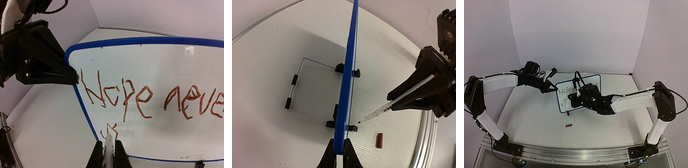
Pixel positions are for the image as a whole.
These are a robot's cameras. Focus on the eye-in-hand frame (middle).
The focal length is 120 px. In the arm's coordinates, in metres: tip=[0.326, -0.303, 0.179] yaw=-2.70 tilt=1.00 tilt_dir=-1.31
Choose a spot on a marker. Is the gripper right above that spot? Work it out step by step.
Marker: at (380, 111)
Going straight down, the gripper lands at: (320, 143)
Error right in the image ~ 0.060 m
Error up in the image ~ 0.038 m
Image right, in the arm's axes = (cos(yaw), sin(yaw)) = (cos(-2.70), sin(-2.70)) = (-0.904, -0.427)
Image up, in the arm's axes = (-sin(yaw), cos(yaw)) = (0.427, -0.904)
Move = error right * image right + error up * image up = 0.060 * (-0.904, -0.427) + 0.038 * (0.427, -0.904) = (-0.038, -0.060) m
New position = tip + move = (0.326, -0.303) + (-0.038, -0.060) = (0.288, -0.363) m
Distance to move = sqrt((-0.038)**2 + (-0.060)**2) = 0.071 m
Lined up (within 0.02 m)? 0.071 >= 0.02, so no
